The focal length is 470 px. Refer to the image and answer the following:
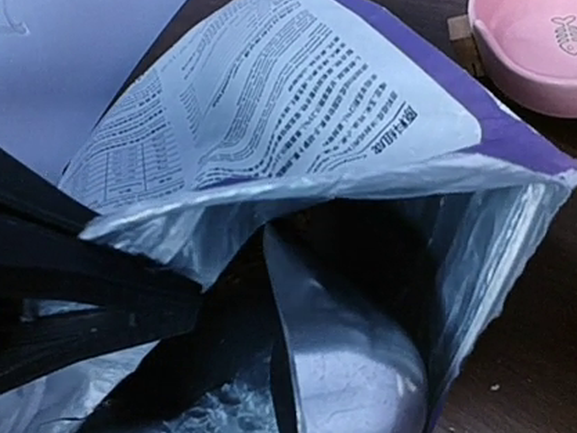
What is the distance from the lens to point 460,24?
28.0cm

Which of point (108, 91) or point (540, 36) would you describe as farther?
point (108, 91)

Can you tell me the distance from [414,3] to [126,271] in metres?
0.363

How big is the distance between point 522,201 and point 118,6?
573mm

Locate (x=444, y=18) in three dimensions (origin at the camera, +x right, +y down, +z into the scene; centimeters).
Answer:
(12.7, -16.2, 34.7)

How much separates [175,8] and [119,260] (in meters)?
0.559

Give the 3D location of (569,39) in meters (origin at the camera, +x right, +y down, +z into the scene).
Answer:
(0.186, -0.119, 0.259)

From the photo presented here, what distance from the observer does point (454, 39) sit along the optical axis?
0.280 m

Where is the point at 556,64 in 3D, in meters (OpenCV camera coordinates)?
(0.172, -0.099, 0.258)

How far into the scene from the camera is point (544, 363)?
22.5 cm

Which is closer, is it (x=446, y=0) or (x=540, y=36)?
(x=540, y=36)

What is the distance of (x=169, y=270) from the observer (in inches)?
4.28

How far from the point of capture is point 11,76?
0.486 meters

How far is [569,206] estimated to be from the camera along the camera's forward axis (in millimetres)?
249

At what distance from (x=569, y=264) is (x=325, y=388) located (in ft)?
0.699

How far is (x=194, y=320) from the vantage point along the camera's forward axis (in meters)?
0.111

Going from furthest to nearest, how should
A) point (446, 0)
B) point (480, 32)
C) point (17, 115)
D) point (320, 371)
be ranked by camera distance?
point (17, 115) > point (446, 0) > point (480, 32) > point (320, 371)

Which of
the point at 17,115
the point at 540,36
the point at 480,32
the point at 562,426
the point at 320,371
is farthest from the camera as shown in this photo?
the point at 17,115

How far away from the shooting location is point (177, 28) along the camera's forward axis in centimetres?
53.1

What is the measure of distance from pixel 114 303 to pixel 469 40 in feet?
0.896

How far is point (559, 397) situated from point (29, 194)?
0.849 feet

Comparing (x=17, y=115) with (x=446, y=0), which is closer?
(x=446, y=0)

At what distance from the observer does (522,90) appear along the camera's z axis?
254 mm
